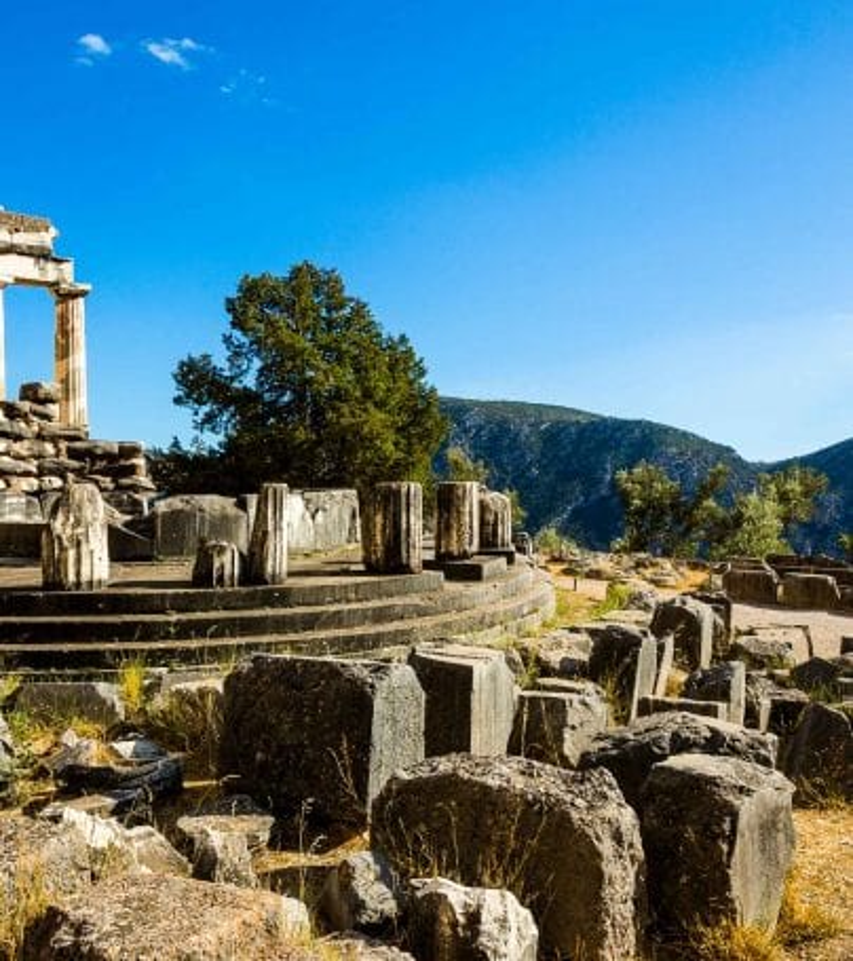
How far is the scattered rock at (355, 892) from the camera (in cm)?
316.6
